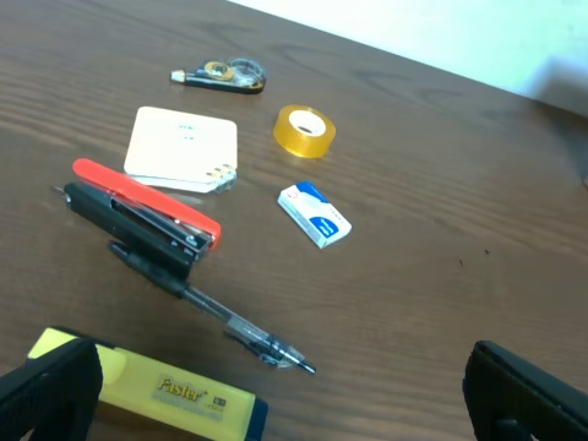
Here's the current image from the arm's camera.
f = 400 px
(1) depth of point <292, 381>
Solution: 22.6 cm
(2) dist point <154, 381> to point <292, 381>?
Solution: 7.7 cm
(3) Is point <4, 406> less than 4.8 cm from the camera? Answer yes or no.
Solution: no
